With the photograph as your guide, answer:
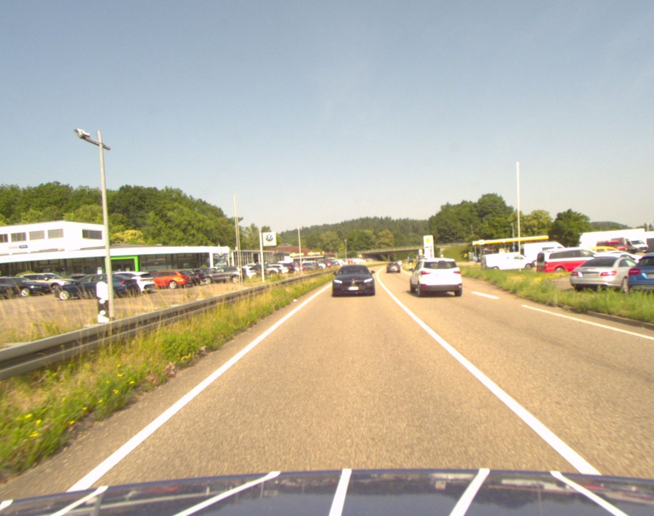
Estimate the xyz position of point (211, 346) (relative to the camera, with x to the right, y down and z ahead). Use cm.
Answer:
(-212, 167, 770)

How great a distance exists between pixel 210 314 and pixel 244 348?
1.77 metres

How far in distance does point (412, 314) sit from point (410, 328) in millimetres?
2540

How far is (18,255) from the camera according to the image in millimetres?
56461

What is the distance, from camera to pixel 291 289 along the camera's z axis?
19.5 meters

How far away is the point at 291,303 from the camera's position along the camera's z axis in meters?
15.7

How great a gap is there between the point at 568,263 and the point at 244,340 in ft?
89.4

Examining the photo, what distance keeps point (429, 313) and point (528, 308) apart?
347 cm

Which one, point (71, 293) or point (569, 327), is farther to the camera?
point (71, 293)

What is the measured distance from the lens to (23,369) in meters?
4.23

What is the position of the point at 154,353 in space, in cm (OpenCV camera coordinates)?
(-250, 139, 604)

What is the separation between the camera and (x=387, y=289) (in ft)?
77.6

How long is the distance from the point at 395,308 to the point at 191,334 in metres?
8.22

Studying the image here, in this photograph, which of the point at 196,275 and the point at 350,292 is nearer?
the point at 350,292

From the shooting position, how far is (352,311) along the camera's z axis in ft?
44.7

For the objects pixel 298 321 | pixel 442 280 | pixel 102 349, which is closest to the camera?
pixel 102 349

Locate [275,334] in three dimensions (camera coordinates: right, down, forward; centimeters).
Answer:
(-118, 184, 973)

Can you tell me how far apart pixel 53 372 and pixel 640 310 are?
10.9 m

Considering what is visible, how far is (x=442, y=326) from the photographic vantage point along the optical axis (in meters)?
9.99

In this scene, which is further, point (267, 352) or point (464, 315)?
point (464, 315)

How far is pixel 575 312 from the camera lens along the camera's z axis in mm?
10740

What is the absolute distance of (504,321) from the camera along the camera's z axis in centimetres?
1056

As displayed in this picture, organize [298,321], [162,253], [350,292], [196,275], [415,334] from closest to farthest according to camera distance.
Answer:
[415,334] → [298,321] → [350,292] → [196,275] → [162,253]
